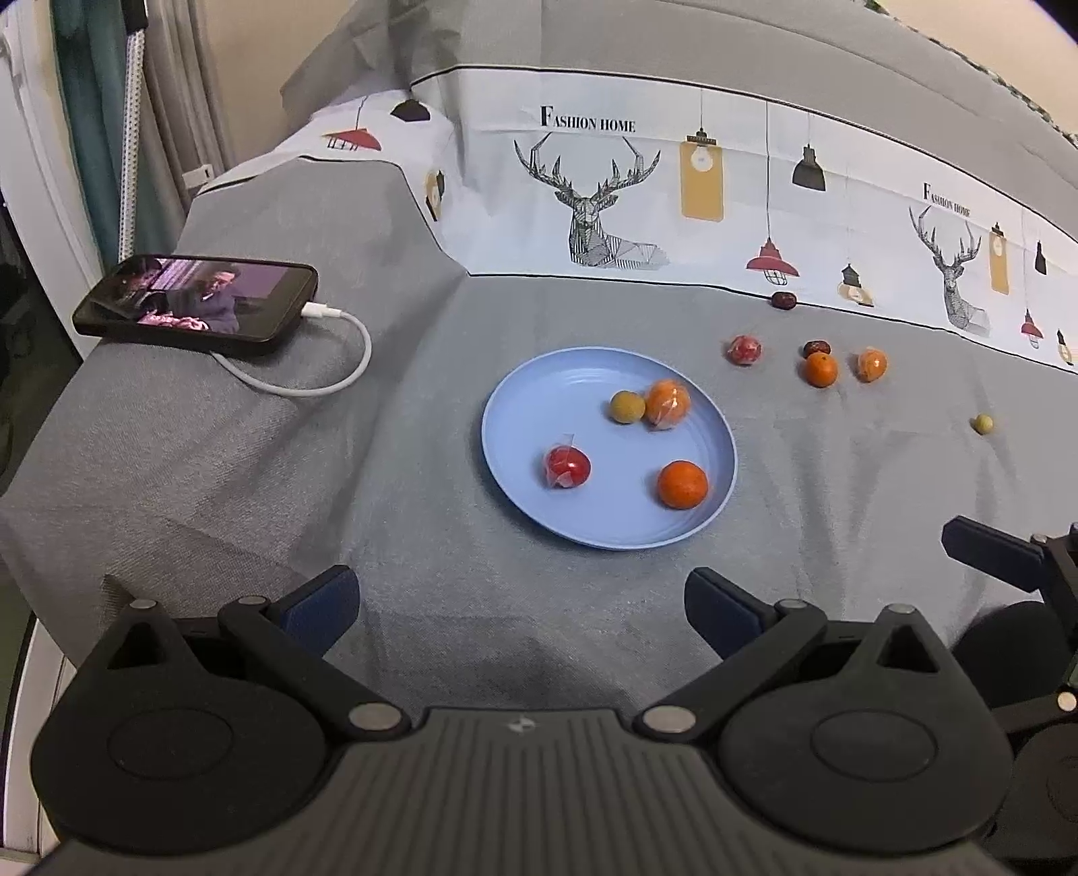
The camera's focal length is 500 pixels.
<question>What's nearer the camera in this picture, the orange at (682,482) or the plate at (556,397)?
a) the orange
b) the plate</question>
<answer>a</answer>
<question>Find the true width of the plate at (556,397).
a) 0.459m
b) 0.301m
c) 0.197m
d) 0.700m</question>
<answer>c</answer>
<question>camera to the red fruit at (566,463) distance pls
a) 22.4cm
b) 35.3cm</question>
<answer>b</answer>
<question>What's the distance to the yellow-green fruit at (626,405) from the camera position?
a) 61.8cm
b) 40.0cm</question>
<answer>b</answer>
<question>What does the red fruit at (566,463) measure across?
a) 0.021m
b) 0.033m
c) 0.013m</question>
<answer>b</answer>
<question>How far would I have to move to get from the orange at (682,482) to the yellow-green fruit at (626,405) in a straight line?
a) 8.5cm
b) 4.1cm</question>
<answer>a</answer>
